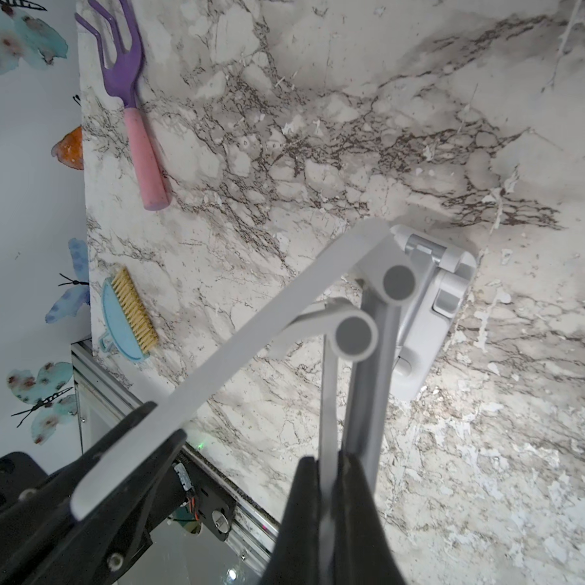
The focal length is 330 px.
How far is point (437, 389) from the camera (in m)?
0.252
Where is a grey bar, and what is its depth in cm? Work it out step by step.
Pixel: (367, 399)
Edge pixels: (350, 385), (389, 391)
Size in pixels = sqrt((389 - 350)^2 + (391 - 385)^2) = 39 px
Actual size ≈ 1.1 cm
Distance = focal length * actual size / size in pixels = 330 * 1.1 / 39 = 9.3 cm
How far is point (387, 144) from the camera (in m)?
0.235
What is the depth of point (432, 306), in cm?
22.6
